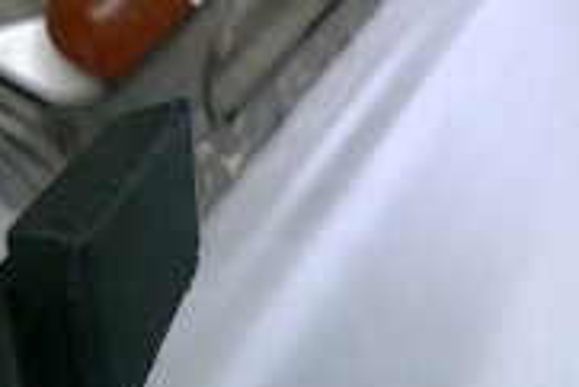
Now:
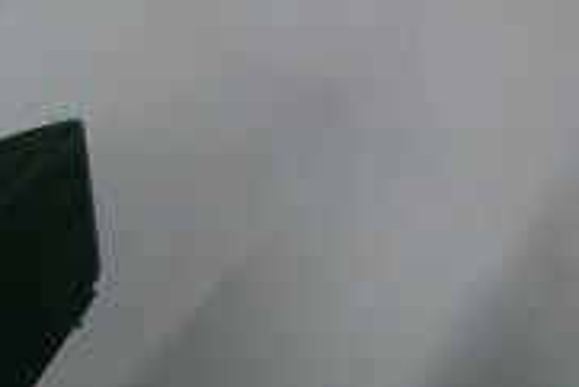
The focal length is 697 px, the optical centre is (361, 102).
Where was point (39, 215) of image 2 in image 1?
on the gripper
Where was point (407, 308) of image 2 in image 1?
out of view
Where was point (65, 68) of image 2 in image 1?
out of view
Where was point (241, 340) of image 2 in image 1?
out of view
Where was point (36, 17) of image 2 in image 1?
out of view
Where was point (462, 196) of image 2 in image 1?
out of view
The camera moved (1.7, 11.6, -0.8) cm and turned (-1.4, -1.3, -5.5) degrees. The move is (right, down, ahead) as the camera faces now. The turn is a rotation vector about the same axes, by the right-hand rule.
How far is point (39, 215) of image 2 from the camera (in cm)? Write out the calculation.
In image 1: it moves with the camera, so can't triangulate
Depth ≈ 7.3 cm
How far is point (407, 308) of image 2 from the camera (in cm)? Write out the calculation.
In image 1: out of view, so can't triangulate
Depth ≈ 12.8 cm
